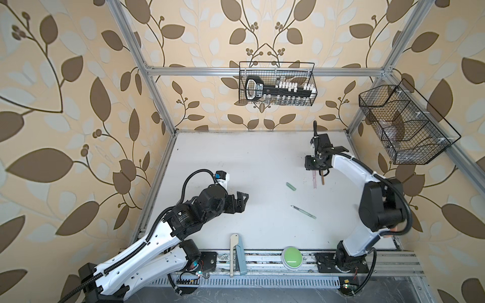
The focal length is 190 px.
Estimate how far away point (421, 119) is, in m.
0.706
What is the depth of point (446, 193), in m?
0.648
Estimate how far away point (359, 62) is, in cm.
90.9
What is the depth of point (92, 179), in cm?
65.5
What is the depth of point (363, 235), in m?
0.556
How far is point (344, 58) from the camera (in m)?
0.896
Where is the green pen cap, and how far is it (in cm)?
(287, 184), 97.2 cm
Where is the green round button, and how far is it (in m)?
(292, 258), 0.747 m
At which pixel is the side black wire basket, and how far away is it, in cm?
(412, 133), 73.6 cm
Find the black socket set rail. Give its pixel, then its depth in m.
(256, 89), 0.847 m
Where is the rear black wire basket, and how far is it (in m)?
(261, 83), 0.827 m
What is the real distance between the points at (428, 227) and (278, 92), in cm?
80.5
